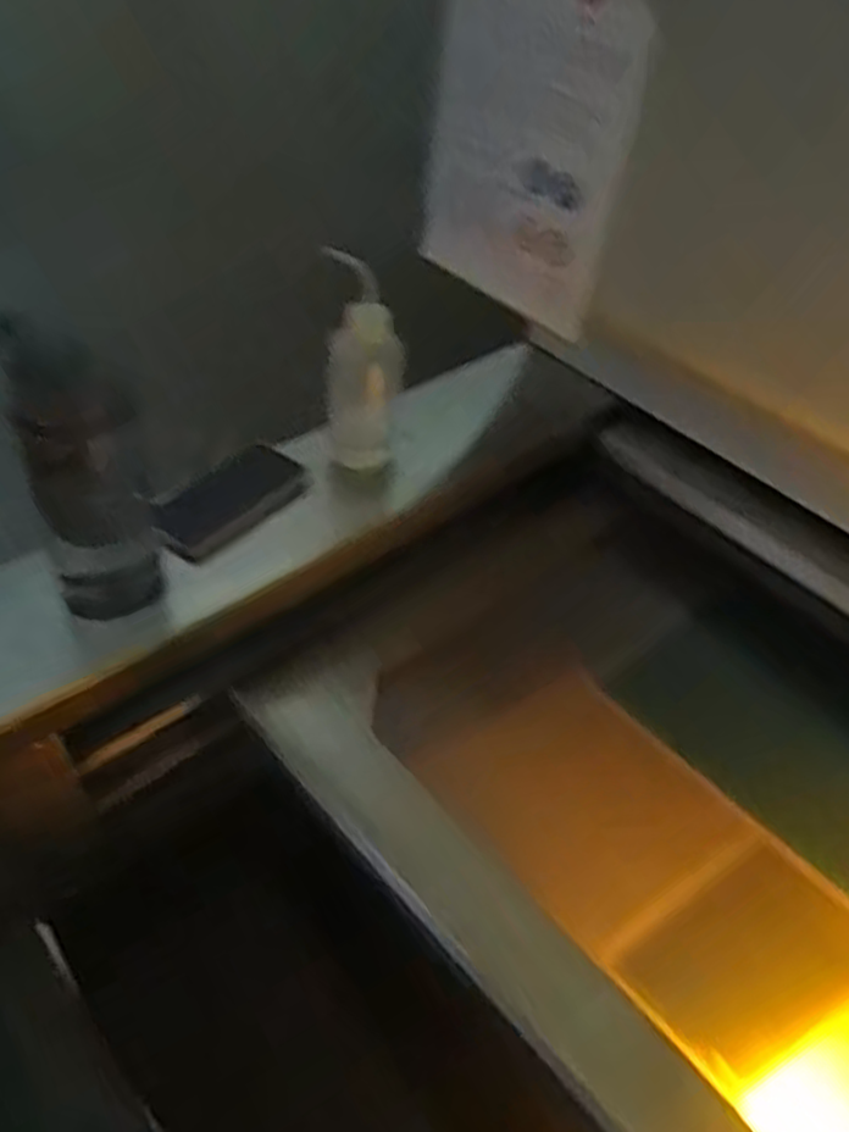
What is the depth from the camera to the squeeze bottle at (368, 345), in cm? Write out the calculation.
Edge pixels: (358, 258), (364, 473)
Actual size parallel to the image plane ~ 21.3 cm
Size in the image = sqrt((364 - 358)**2 + (473 - 258)**2) = 215 px
Focal length ~ 850 px
Depth = focal length * actual size / size in the image = 850 * 21.3 / 215 = 84.2 cm
